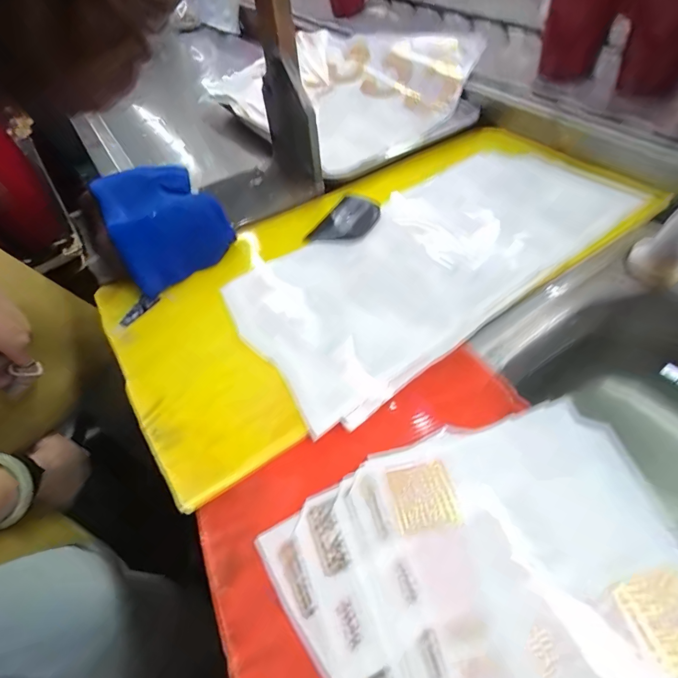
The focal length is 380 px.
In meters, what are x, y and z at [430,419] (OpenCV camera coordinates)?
(0.060, 0.053, 0.251)

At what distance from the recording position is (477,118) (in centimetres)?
49.9

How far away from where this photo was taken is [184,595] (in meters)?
0.542

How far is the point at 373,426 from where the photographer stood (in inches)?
9.74

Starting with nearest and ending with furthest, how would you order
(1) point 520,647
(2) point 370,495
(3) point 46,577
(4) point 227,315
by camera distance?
(1) point 520,647
(2) point 370,495
(4) point 227,315
(3) point 46,577

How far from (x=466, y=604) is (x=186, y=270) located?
0.320m

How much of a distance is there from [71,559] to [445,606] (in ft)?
1.319

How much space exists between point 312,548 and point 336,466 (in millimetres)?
47

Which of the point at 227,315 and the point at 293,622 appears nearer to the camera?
the point at 293,622

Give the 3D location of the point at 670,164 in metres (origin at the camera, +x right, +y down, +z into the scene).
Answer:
(0.336, -0.176, 0.388)

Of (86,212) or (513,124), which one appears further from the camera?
(513,124)

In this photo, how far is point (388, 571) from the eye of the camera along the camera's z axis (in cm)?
20.2

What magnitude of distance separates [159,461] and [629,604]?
26.4 centimetres

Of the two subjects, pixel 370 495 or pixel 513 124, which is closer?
pixel 370 495

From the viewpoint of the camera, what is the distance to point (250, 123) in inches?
20.58

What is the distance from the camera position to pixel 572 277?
1.106ft

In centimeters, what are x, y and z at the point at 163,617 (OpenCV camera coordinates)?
(-24.0, 38.0, 52.2)

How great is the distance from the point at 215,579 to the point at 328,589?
0.061 m

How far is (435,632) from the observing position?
18.3 cm

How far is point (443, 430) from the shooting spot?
24.4 centimetres

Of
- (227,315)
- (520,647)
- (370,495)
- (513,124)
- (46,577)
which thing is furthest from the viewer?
(513,124)

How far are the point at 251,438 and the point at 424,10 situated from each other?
0.887 metres

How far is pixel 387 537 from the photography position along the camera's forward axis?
21.3 cm
